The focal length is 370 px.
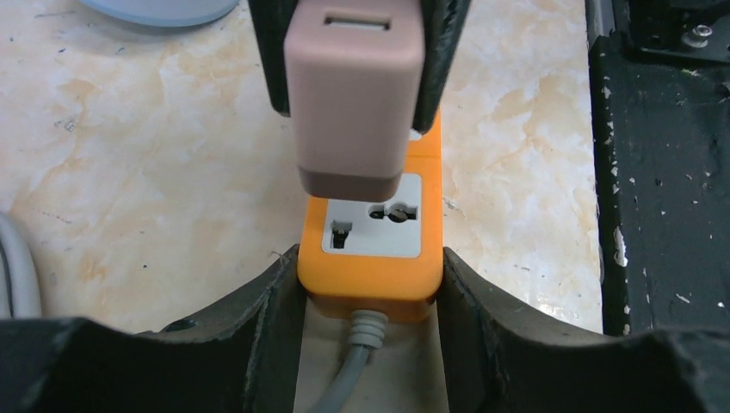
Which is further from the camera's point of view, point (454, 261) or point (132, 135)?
point (132, 135)

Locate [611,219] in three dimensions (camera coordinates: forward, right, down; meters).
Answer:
(0.167, 0.109, 0.006)

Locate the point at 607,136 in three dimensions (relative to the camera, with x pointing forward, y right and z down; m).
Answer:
(0.189, 0.121, -0.036)

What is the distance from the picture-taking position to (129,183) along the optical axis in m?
0.174

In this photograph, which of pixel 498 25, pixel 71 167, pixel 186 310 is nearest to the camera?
pixel 186 310

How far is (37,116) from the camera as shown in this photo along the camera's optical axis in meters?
0.194

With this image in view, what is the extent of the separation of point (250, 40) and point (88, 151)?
0.108m

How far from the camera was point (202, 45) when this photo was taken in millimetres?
222

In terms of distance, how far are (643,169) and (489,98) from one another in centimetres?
8.2

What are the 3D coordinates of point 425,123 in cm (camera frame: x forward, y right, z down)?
(8.8, 1.3, -2.0)

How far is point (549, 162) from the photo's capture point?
7.18 inches

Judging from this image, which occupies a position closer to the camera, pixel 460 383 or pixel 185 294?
pixel 460 383

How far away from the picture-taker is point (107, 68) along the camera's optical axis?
212 millimetres

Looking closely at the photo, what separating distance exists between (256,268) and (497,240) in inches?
4.08

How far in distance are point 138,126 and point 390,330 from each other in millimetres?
163

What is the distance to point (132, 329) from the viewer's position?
0.467 feet

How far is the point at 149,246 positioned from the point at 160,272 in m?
0.014

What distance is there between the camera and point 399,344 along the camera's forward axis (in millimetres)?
141

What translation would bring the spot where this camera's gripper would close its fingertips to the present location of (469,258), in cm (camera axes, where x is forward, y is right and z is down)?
(0.9, 4.2, 0.3)

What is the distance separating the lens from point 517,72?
212mm

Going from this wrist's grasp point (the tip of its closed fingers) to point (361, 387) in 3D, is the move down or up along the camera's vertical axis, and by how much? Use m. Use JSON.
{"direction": "down", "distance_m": 0.046}

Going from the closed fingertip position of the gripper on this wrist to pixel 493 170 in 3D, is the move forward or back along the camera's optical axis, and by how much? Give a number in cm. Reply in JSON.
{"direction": "forward", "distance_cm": 3.0}

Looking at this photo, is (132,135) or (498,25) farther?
(498,25)

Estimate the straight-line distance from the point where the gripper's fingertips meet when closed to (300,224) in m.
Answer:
0.037

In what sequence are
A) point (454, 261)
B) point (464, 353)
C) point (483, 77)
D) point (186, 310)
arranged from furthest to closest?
point (483, 77) → point (186, 310) → point (454, 261) → point (464, 353)

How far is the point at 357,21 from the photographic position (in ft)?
0.234

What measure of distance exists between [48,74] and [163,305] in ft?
0.538
